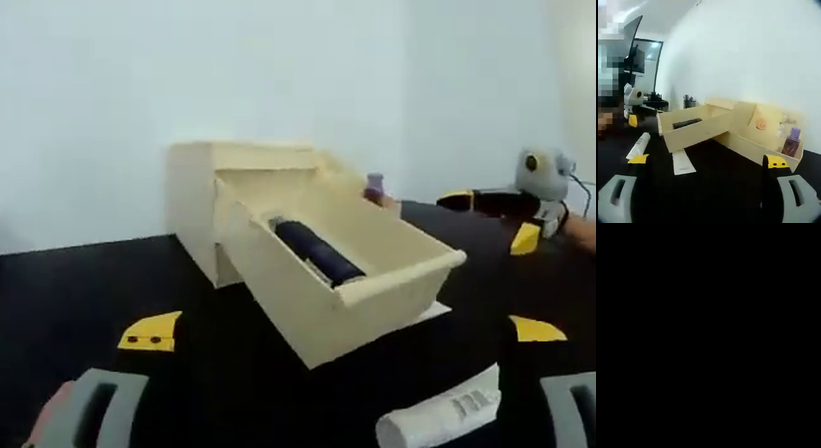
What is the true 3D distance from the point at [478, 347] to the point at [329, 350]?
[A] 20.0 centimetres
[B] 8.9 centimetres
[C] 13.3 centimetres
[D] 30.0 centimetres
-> [C] 13.3 centimetres
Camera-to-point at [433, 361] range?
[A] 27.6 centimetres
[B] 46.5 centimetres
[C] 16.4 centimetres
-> [C] 16.4 centimetres
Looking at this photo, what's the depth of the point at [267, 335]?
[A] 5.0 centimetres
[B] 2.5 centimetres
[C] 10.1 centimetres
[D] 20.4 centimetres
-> [D] 20.4 centimetres
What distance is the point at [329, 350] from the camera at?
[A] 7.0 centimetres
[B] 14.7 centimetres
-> [B] 14.7 centimetres
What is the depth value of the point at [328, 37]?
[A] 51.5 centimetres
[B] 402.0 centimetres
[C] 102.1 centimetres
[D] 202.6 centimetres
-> [A] 51.5 centimetres
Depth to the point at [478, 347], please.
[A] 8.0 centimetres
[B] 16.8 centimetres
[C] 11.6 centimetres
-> [B] 16.8 centimetres
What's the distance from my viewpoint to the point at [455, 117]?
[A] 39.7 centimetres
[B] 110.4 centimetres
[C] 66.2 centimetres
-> [C] 66.2 centimetres
